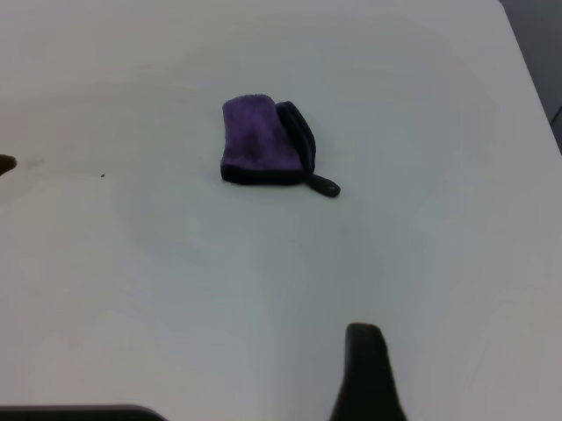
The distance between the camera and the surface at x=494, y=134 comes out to six hundred twenty millimetres.
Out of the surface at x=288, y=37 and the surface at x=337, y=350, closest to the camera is the surface at x=337, y=350.
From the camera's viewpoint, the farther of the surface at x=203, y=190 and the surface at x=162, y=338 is the surface at x=203, y=190.
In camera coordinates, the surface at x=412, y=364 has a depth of four hundred seventy-three millimetres.
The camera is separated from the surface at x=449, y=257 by five hundred thirty-two millimetres.
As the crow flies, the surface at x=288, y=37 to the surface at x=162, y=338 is four hundred thirty-two millimetres.
